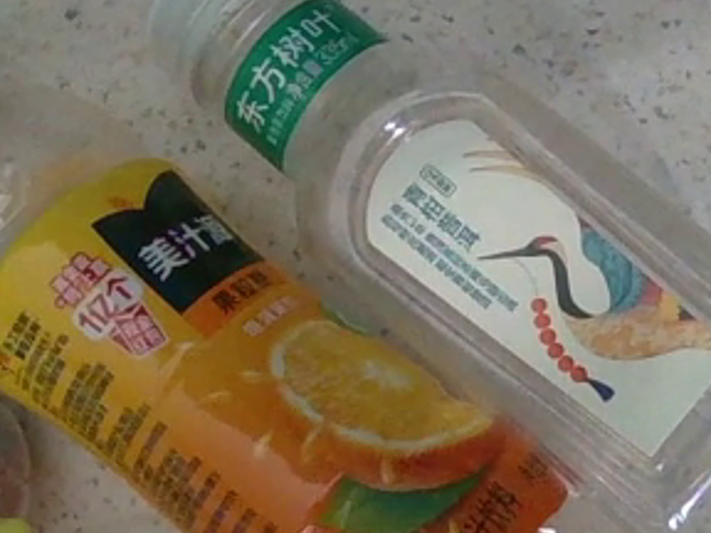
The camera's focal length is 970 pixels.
range to the crane-label bottle at (549, 299) - 7 inches
range to the point at (655, 178) - 9 inches
range to the orange juice bottle at (240, 396) - 8 inches
range to the point at (652, 465) - 7 inches
range to the point at (67, 322) - 8 inches
range to the point at (297, 35) - 8 inches
